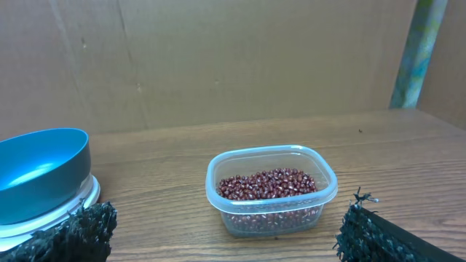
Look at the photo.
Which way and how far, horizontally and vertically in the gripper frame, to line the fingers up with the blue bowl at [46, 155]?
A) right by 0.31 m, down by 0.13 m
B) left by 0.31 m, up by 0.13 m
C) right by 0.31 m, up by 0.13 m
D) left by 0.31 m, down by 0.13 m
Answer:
D
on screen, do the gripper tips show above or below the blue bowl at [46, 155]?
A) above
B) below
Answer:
B
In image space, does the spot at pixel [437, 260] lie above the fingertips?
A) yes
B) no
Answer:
B
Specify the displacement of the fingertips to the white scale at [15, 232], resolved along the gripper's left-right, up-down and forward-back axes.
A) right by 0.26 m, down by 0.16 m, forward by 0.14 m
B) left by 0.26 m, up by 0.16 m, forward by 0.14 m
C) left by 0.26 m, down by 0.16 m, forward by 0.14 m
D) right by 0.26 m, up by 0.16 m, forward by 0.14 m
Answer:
C
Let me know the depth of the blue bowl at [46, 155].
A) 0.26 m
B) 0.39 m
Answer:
B
